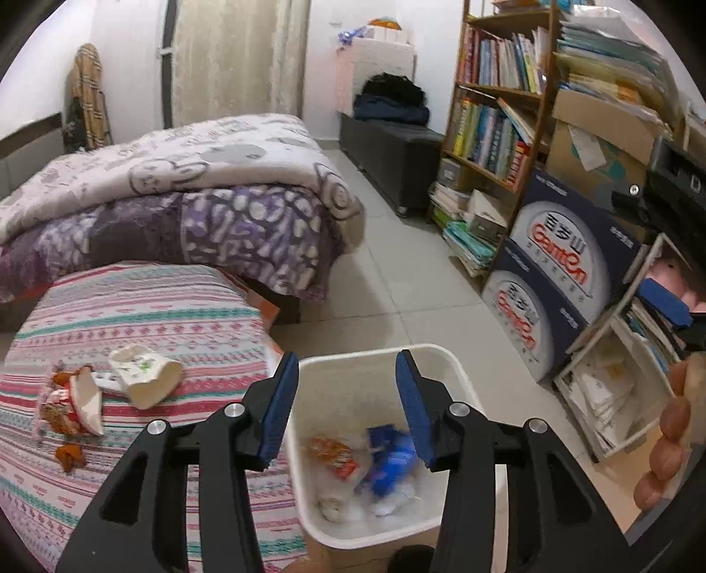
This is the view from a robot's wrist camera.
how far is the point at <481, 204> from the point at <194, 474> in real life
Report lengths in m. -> 0.982 metres
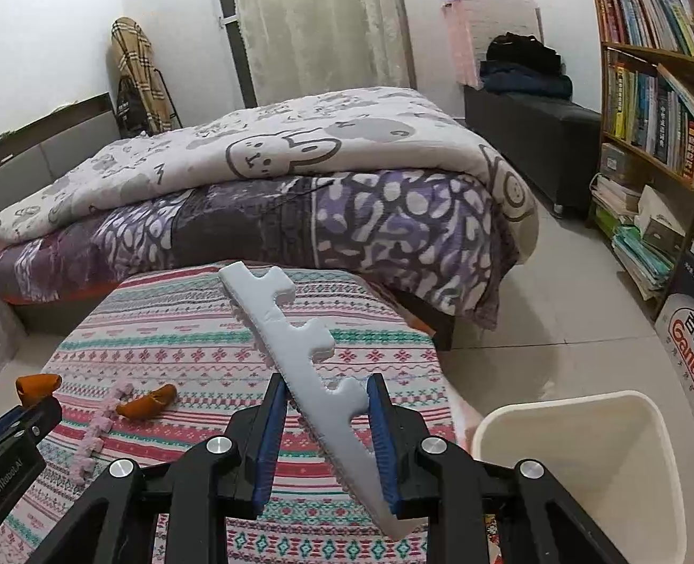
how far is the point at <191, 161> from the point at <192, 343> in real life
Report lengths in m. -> 0.392 metres
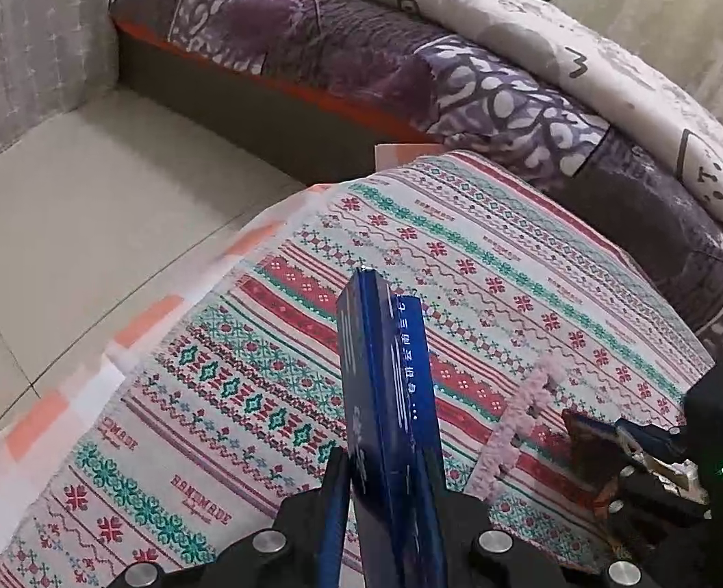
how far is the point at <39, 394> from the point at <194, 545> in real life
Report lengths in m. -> 0.440 metres
